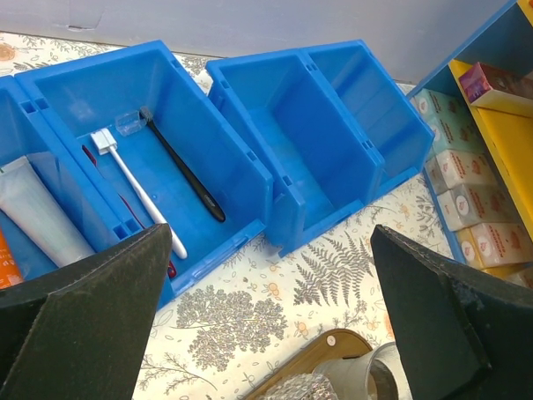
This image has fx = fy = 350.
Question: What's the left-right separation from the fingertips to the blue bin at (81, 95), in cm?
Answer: 20.1 cm left

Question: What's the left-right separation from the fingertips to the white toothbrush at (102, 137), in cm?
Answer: 20.3 cm left

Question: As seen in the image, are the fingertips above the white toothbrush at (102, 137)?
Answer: no

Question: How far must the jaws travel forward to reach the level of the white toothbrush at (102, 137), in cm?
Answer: 22.5 cm

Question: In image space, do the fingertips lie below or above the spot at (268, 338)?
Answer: above

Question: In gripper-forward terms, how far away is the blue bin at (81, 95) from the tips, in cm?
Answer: 22.1 cm

